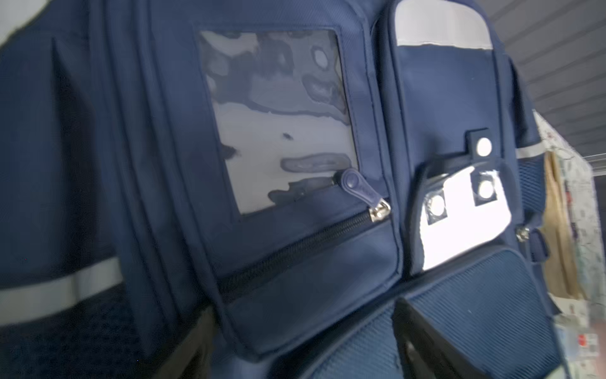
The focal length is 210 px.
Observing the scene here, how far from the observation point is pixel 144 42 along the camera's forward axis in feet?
0.28

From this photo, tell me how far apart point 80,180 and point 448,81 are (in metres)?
0.23

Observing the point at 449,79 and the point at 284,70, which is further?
the point at 449,79

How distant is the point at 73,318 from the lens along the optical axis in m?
0.08

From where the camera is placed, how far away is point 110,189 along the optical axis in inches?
3.30

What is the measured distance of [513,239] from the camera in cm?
19.9

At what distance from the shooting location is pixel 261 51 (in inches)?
4.28

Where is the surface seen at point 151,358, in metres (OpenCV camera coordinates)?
(-0.046, 0.048, 0.064)

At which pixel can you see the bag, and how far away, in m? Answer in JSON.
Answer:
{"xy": [295, 245], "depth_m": 0.110}

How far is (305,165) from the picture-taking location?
0.387ft

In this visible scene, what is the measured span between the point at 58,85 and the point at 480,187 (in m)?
0.27

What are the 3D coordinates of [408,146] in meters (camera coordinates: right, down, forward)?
(0.074, -0.028, 0.149)

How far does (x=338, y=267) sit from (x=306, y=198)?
4.0cm

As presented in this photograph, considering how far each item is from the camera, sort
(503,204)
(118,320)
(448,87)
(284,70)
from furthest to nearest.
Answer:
1. (503,204)
2. (448,87)
3. (284,70)
4. (118,320)

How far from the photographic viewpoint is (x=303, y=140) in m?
0.12

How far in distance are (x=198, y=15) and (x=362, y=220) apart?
0.13 m

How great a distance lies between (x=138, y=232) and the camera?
0.09 meters
